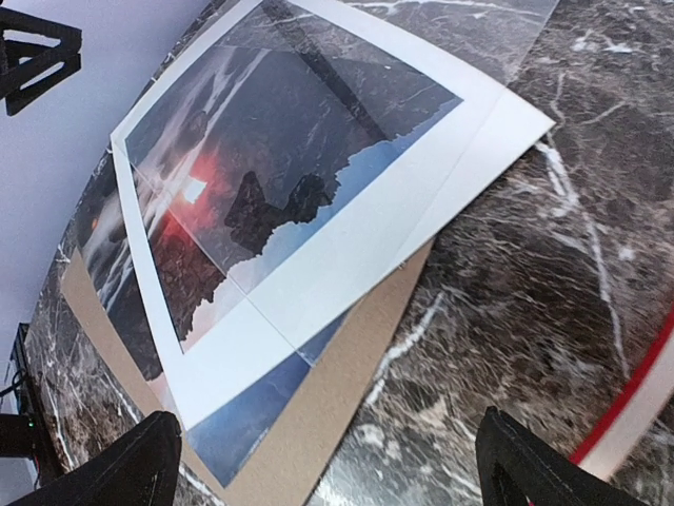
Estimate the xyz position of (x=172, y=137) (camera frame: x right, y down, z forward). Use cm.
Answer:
(-16.0, -12.0, 33.6)

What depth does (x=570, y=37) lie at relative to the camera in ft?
0.567

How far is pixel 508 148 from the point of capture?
0.176m

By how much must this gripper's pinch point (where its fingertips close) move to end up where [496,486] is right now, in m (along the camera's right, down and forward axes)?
(0.047, 0.013, -0.014)

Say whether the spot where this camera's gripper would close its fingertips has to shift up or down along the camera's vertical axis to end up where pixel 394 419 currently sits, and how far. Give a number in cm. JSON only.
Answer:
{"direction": "down", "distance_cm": 3.2}

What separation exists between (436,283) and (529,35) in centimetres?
18.2

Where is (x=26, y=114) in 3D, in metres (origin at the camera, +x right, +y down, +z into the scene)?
(-0.414, -0.192, 0.352)

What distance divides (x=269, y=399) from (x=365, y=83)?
217 millimetres

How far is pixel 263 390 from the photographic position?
204 mm

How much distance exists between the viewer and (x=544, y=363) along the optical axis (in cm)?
14.3

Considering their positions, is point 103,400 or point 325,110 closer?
point 325,110

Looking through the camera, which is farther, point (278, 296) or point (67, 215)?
point (67, 215)

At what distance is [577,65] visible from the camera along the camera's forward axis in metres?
0.167

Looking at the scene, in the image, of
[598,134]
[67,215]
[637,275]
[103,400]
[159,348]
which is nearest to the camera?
[637,275]

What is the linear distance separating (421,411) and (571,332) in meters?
0.083

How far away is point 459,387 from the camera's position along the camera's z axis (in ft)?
0.523

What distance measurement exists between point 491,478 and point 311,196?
0.606 ft

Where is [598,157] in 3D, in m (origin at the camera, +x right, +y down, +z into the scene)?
(0.146, -0.052, 0.152)

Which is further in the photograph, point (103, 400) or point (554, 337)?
point (103, 400)

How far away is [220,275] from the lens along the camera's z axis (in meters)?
0.246

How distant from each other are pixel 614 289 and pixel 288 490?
0.206 meters

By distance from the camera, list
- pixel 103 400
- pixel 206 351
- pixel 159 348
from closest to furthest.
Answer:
1. pixel 206 351
2. pixel 159 348
3. pixel 103 400

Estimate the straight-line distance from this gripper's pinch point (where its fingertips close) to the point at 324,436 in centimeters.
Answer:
9.8

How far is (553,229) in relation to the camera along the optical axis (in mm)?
157

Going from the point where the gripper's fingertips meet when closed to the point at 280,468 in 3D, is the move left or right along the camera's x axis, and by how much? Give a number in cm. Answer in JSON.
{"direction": "left", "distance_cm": 2.8}

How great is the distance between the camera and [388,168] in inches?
8.14

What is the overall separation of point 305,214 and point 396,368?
0.353ft
